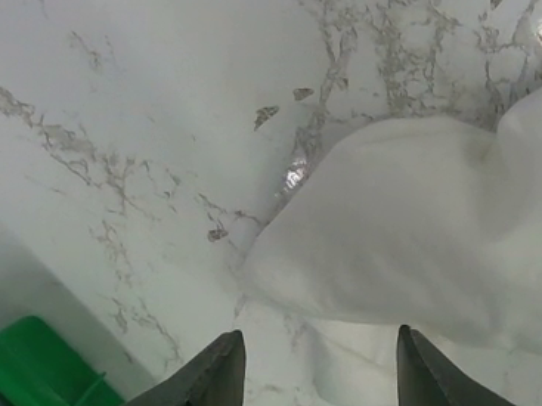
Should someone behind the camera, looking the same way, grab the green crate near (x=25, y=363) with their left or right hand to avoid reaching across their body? left
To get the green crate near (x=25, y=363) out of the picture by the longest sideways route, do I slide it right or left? right
